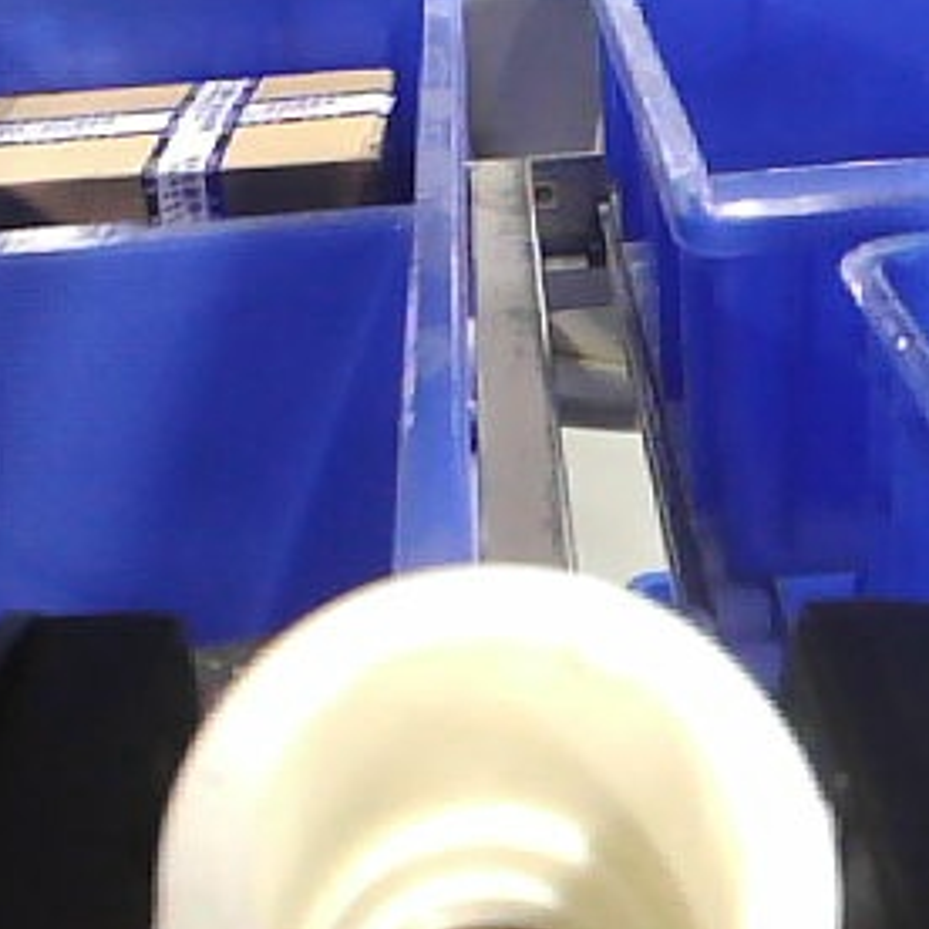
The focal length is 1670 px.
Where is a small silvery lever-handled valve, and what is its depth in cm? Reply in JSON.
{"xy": [503, 836], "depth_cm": 10.0}
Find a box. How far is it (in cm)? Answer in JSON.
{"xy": [223, 146], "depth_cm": 81.6}
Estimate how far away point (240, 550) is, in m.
0.626
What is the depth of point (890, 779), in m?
0.088
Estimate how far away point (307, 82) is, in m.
0.899
